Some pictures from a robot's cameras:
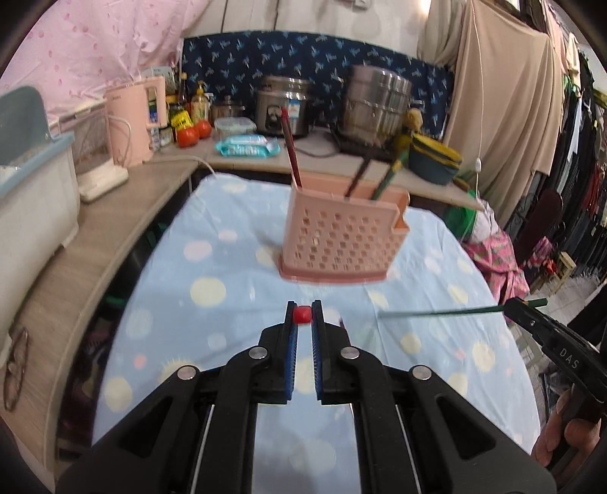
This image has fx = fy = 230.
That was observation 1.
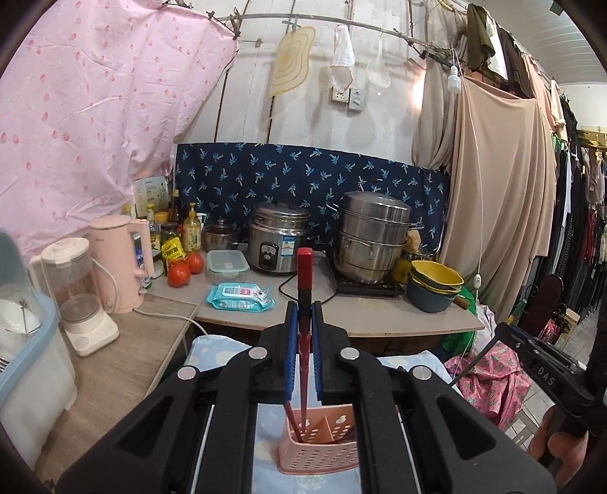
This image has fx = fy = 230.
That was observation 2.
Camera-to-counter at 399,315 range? 75.1 cm
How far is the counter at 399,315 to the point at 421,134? 98.3 cm
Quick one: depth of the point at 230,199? 110.8 cm
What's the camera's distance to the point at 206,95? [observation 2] 95.2 cm
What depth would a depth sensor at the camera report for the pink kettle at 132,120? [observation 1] 42.1 cm
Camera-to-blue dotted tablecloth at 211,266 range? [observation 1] 33.8 cm
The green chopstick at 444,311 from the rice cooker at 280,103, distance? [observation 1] 85.5 cm
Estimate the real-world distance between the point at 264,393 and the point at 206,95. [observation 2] 131.3 cm
